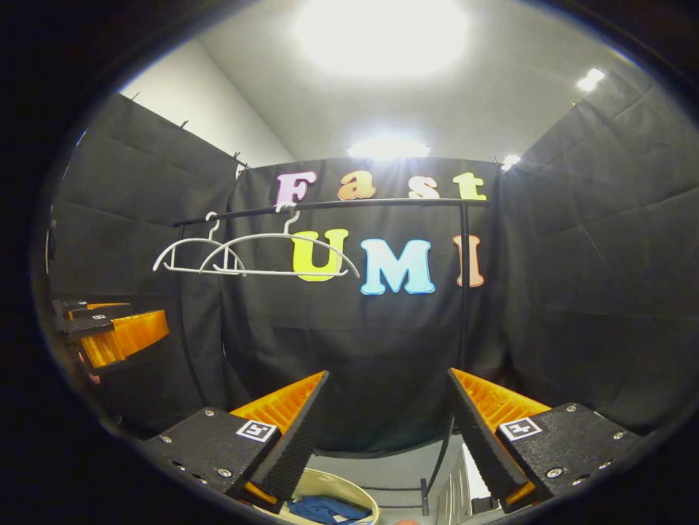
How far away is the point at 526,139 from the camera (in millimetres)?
2063

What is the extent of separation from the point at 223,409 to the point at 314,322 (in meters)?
0.833

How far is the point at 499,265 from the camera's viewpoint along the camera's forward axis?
1.012 meters

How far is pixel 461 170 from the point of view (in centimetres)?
122.0

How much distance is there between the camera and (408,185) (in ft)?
4.097

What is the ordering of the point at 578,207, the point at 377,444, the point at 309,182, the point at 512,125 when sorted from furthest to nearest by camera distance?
1. the point at 512,125
2. the point at 309,182
3. the point at 377,444
4. the point at 578,207

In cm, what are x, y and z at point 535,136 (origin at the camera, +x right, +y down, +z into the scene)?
(235.4, -198.1, 193.4)

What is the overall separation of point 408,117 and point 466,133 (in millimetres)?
810

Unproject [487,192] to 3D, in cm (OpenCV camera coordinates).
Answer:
(78.5, -47.9, 113.8)

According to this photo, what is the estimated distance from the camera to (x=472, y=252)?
3.436 feet

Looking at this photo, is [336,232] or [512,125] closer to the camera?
[336,232]

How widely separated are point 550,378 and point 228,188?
6.777 ft

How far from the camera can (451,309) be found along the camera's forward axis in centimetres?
101.5

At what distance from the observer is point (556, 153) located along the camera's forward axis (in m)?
0.555

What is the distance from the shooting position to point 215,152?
1.215 meters

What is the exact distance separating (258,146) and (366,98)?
4.849 feet

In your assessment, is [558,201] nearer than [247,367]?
Yes
